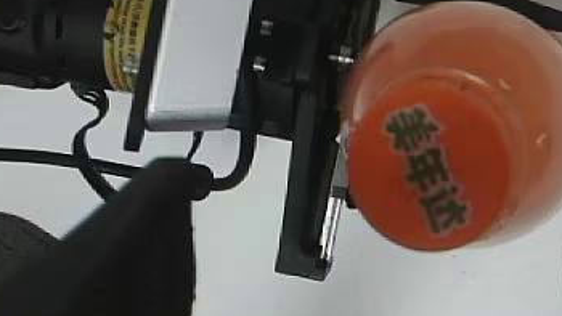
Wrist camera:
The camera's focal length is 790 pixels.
> Hey, can you tell me if the small round orange plastic cap at [429, 151] is narrower than 5 cm? Return a boolean.
True
> With the bottle as the destination, does the label travel closer to the camera or farther from the camera?
Closer
> The bottle doesn't move. Which way, right or left, does the label need to travel in the image to reach it?
Right
> Regarding the picture, is the label down or up from the bottle?
Up
> Does sliding the label across to the small round orange plastic cap at [429, 151] bring it closer to the camera or take it farther from the camera?
Closer
> To reach the small round orange plastic cap at [429, 151], which way would the label need to slide across the image, right or left?
Right
